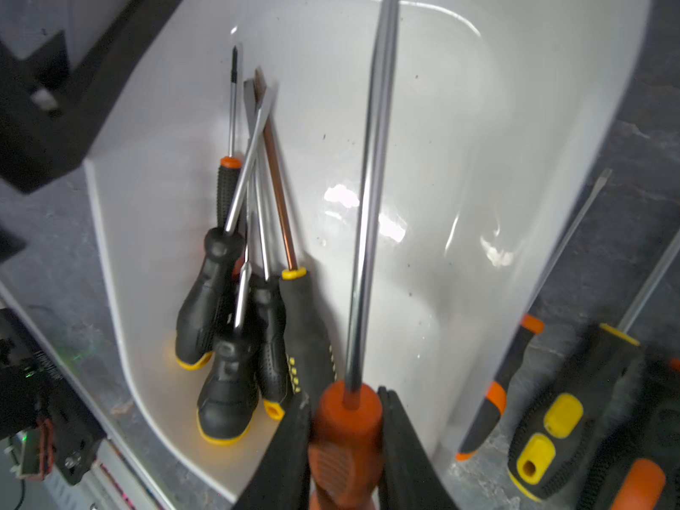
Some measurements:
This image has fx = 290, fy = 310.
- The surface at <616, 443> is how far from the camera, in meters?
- 0.133 m
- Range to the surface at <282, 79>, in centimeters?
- 14.1 cm
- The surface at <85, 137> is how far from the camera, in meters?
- 0.092 m
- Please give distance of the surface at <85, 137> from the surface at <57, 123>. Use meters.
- 0.007 m
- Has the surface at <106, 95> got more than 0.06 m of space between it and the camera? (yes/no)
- yes
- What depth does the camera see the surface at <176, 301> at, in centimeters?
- 16.7 cm
